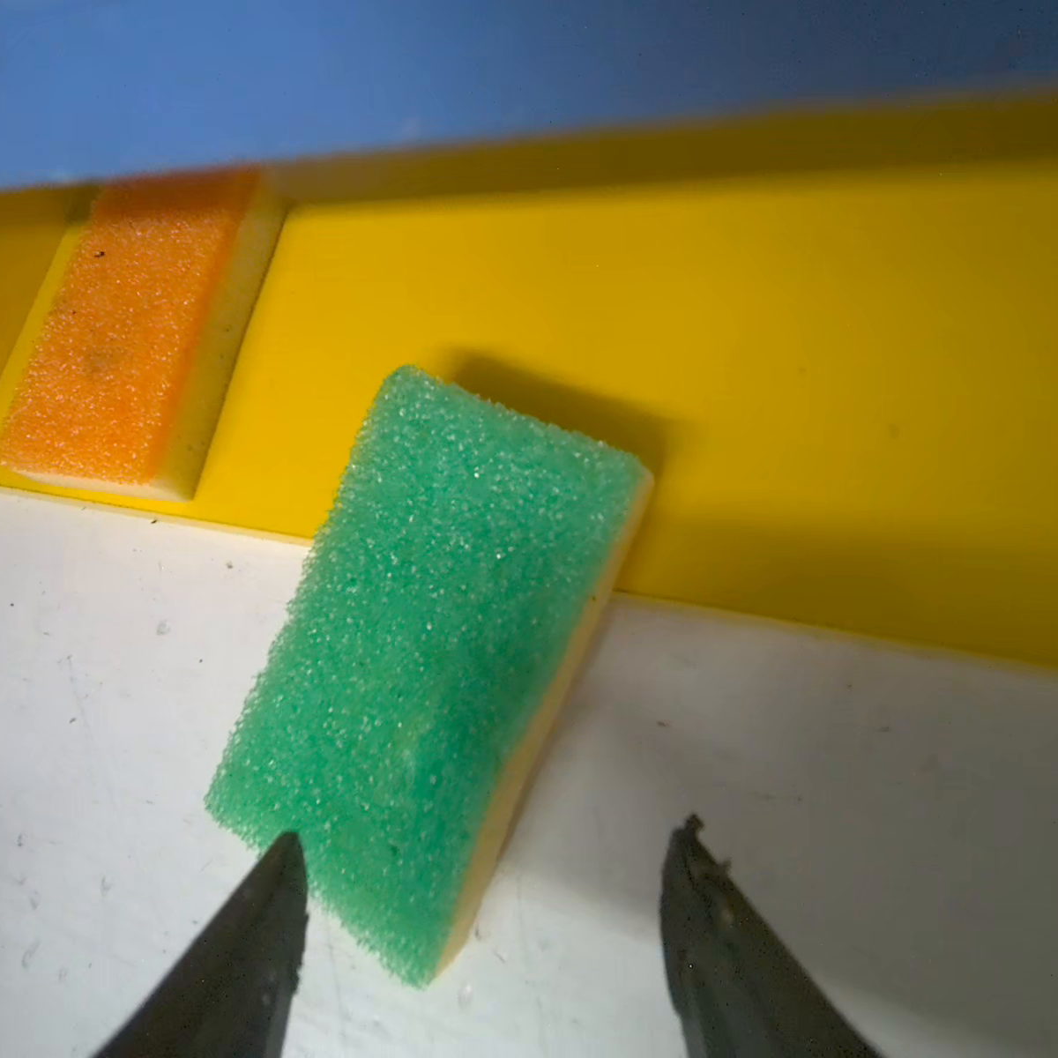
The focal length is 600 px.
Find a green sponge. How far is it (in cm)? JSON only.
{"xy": [418, 660], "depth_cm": 13.8}
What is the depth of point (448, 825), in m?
0.129
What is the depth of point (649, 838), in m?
0.138
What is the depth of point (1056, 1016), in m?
0.109
